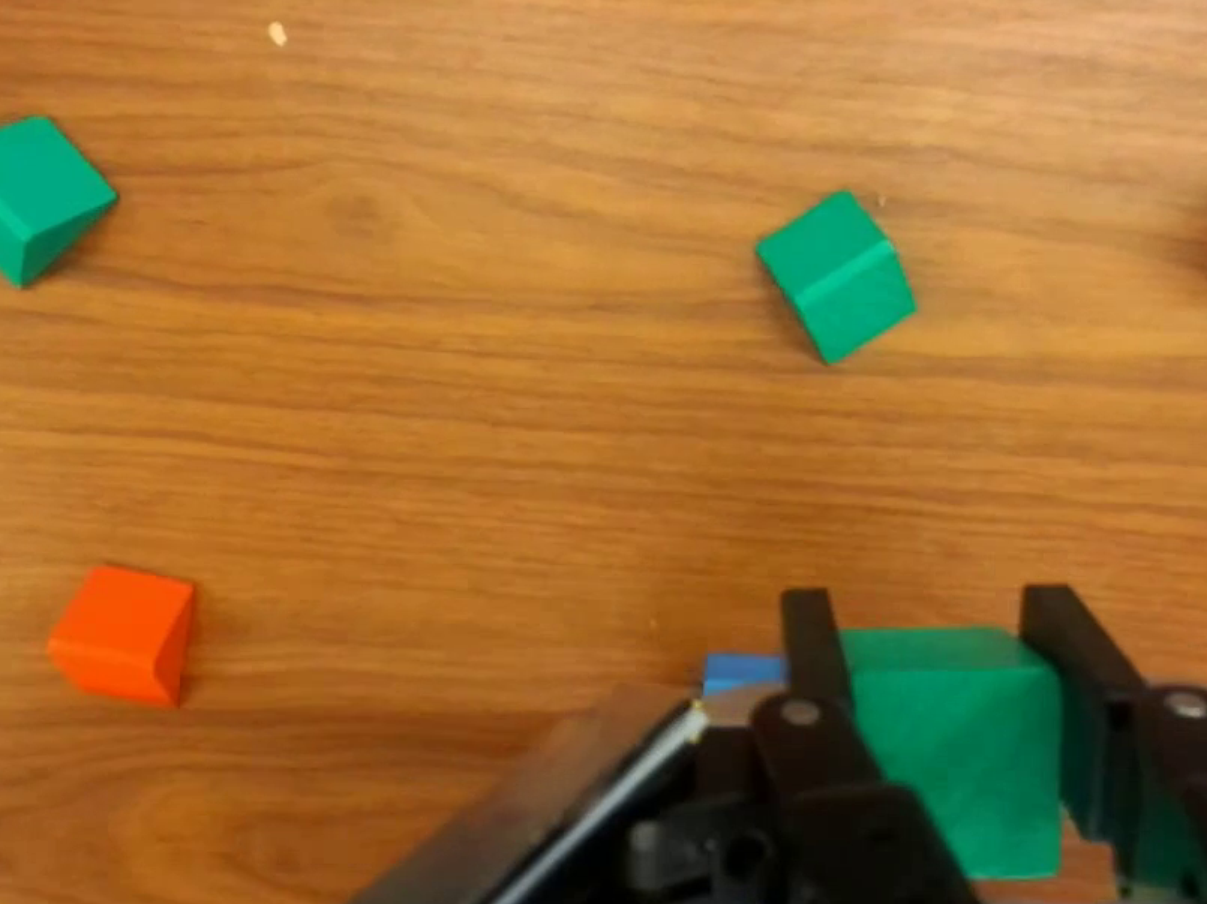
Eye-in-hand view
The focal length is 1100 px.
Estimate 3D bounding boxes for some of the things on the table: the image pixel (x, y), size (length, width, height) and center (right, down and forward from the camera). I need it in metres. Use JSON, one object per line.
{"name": "orange cube", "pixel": [125, 634], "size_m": [0.037, 0.031, 0.020], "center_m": [-0.136, 0.055, 0.339]}

